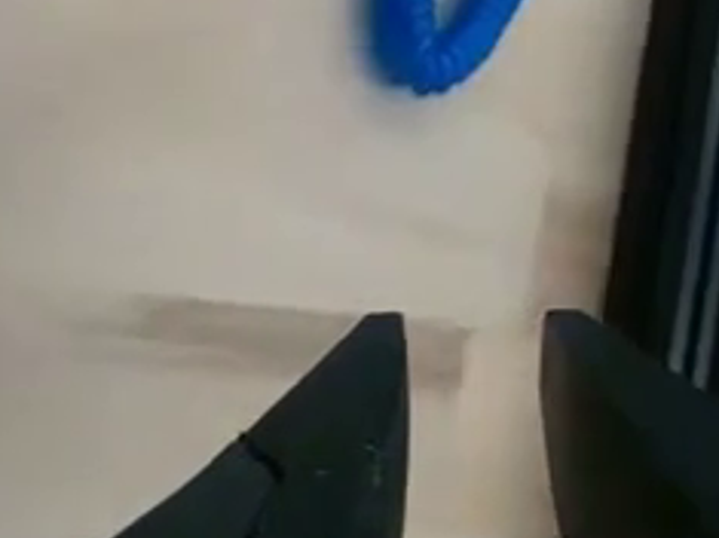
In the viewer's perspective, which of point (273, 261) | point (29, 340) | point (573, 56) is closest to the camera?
point (29, 340)

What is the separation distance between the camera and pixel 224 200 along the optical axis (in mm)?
165

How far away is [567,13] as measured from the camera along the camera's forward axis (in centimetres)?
21.9

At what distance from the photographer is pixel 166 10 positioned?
15.2 cm

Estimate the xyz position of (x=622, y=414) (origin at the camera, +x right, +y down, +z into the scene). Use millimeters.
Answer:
(21, 12, 80)

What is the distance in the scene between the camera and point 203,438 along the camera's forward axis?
0.553 ft

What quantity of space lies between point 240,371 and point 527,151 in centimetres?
8.4

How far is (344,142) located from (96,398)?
2.44 inches

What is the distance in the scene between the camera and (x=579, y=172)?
23.0 centimetres

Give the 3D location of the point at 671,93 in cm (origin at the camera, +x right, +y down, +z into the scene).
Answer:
(7.7, -4.3, 23.8)

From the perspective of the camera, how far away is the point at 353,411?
80mm

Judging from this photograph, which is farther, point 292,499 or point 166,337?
point 166,337

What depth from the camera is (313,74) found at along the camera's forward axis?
17.3 centimetres

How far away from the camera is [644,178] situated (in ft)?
0.790

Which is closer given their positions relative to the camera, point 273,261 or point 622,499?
point 622,499

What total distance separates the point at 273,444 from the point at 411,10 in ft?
0.392

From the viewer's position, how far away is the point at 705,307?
240 mm

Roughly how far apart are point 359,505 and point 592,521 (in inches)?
1.25

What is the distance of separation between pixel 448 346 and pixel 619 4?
9.4cm

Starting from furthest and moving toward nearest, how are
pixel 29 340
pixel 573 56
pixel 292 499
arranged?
pixel 573 56, pixel 29 340, pixel 292 499

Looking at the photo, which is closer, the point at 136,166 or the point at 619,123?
the point at 136,166

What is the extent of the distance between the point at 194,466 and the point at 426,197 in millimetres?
68

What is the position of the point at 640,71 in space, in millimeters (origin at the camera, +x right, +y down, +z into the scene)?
(70, -49, 241)
